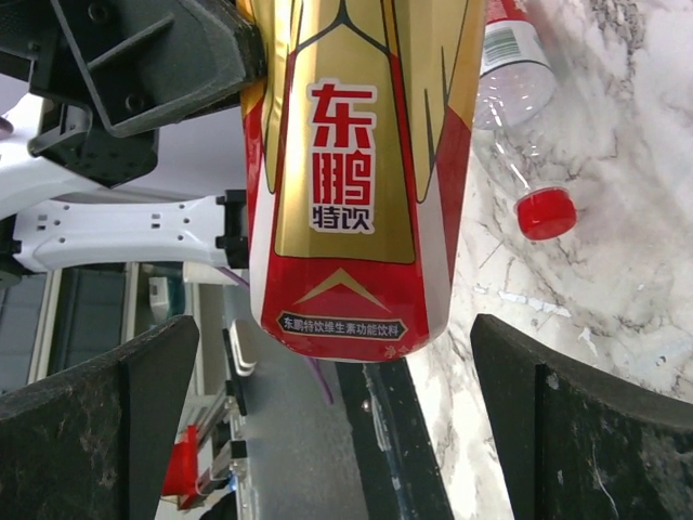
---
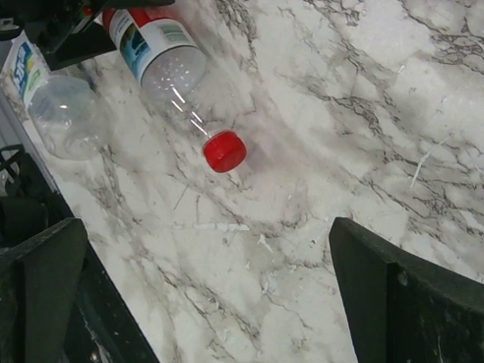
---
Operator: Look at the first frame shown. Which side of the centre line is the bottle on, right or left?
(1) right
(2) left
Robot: 1
